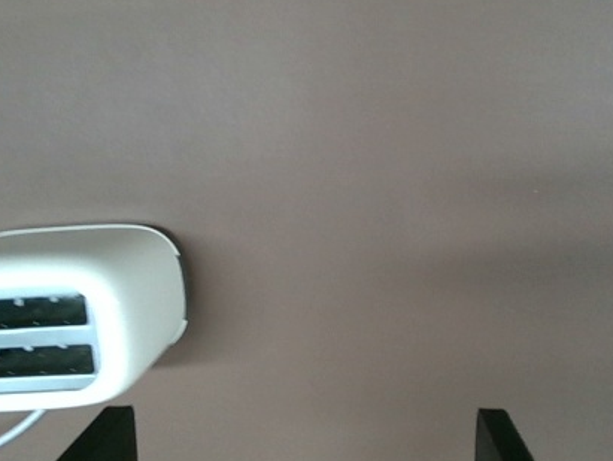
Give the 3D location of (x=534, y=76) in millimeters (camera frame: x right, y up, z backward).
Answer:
(228, 153, -560)

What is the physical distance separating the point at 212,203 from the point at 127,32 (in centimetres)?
19.0

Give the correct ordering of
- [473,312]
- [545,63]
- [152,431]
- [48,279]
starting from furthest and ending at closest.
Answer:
[152,431] > [473,312] > [545,63] > [48,279]

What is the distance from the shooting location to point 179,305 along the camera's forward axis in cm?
60.2

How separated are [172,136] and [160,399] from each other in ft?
0.938

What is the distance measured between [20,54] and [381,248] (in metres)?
0.416

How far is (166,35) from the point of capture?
0.582m

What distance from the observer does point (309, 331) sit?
62.0 cm

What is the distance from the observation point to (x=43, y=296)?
47.1 cm

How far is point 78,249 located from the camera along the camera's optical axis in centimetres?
51.2

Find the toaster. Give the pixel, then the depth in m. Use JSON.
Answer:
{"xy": [24, 337], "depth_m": 0.487}

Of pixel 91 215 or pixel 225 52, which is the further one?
pixel 91 215

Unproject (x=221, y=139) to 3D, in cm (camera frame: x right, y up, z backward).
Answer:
(-8.6, 9.3, -59.5)

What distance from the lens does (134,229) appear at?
605 millimetres

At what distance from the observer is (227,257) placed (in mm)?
614

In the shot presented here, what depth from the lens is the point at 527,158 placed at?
1.881 feet

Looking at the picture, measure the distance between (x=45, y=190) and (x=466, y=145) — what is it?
0.437m

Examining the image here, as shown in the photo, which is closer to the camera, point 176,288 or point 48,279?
point 48,279
